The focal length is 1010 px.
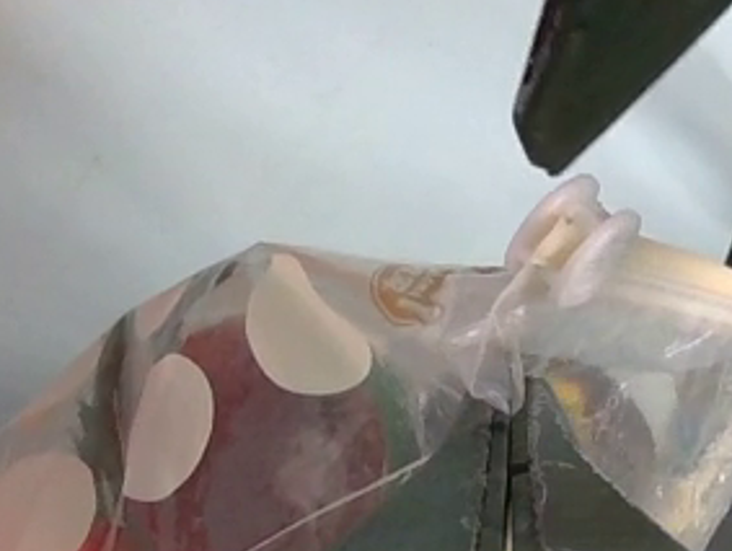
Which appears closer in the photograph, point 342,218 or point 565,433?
point 565,433

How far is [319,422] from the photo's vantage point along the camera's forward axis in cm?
18.1

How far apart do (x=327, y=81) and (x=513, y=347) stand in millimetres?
304

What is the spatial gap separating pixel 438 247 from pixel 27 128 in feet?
0.559

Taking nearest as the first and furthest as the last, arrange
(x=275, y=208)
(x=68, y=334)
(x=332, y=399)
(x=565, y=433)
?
(x=565, y=433)
(x=332, y=399)
(x=68, y=334)
(x=275, y=208)

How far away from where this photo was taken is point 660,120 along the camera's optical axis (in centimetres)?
55.2

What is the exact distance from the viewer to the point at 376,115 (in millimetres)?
447

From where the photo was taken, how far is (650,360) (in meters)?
0.159

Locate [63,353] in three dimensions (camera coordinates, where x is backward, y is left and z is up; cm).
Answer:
(-35.3, 9.9, -2.5)

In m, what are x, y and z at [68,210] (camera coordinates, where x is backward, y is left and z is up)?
(-0.368, 0.101, 0.023)

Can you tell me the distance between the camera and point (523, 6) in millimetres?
515

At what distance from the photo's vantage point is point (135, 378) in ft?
0.697

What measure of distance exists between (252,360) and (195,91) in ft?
0.762

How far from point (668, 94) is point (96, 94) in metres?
0.324

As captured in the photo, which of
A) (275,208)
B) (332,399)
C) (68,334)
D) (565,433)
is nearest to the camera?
(565,433)

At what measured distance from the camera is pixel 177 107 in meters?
0.399

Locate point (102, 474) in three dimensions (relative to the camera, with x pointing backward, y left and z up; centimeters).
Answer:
(-20.7, 5.1, -3.9)

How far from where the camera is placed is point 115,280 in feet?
1.210

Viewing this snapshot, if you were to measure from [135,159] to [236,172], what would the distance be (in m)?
0.039

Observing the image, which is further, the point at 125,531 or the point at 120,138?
the point at 120,138

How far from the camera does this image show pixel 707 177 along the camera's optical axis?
562 millimetres

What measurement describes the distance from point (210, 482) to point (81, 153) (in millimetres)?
214

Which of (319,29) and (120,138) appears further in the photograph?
(319,29)
